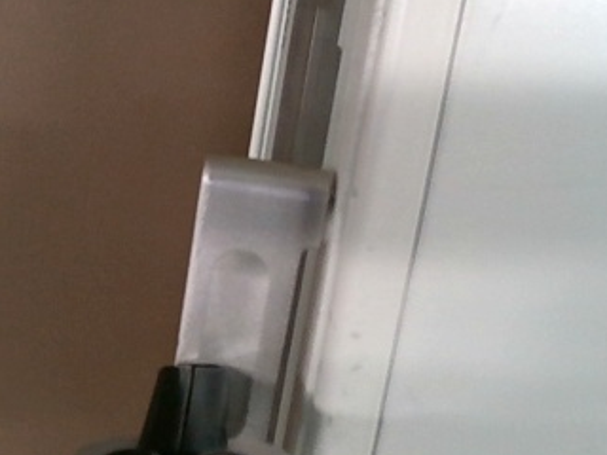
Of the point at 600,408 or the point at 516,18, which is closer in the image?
the point at 516,18

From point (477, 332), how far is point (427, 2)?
0.209ft

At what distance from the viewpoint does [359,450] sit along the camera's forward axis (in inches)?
5.95

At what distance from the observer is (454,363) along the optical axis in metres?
0.148

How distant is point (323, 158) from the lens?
0.175 meters

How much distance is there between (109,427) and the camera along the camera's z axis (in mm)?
371

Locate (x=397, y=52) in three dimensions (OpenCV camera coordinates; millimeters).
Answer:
(17, -31, 130)

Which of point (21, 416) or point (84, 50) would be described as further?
point (21, 416)

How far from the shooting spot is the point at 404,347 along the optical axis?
145 mm

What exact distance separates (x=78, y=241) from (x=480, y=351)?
23.7 cm

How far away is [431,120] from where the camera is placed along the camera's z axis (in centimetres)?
13.3

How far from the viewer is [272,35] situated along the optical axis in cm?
30.6

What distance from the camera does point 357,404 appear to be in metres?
0.148

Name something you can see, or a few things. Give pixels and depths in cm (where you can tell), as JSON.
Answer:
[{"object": "silver handle", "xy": [251, 260], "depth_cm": 15.1}, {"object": "door", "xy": [327, 90]}]

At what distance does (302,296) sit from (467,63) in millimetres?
58

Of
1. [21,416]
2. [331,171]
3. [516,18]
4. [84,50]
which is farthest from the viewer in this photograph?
[21,416]

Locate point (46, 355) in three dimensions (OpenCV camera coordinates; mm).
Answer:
(-125, 62, 354)

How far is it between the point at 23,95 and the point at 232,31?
0.321 ft
